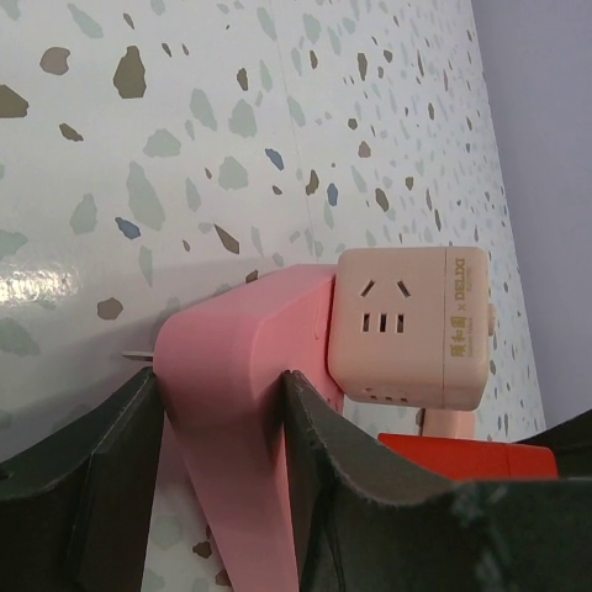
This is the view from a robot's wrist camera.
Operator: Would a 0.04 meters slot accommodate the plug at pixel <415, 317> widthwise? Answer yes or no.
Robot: no
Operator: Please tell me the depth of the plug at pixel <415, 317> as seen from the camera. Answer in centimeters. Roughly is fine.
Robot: 18
